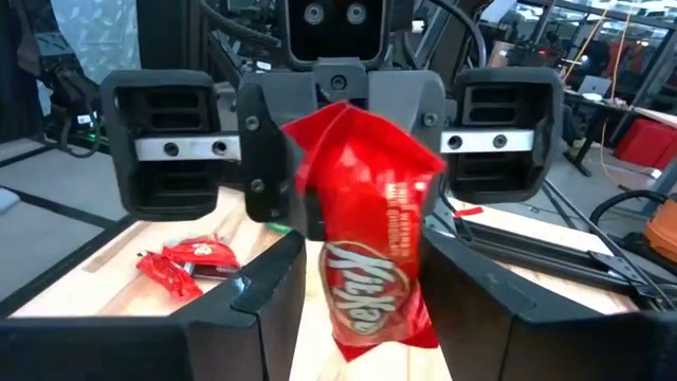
Tell me the distance between the camera and pixel (x=312, y=271). Round it. -> 0.44 meters
Tell me the distance between the camera and pixel (x=207, y=272). Round it. -> 0.40 meters
Tell me the distance between the camera and pixel (x=417, y=218). Round it. -> 0.08 meters
Tell me the distance between the camera and pixel (x=676, y=143). Round it. -> 3.69 meters
